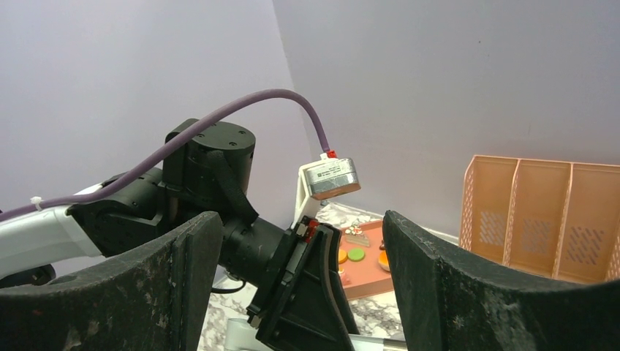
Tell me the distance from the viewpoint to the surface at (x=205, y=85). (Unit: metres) Somewhere near 0.813 meters.
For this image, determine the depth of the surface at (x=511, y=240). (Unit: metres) Around 0.631 meters.
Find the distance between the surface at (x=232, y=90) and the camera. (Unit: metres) I'd estimate 0.868 meters.
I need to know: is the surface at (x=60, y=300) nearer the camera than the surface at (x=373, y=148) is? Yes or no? Yes.
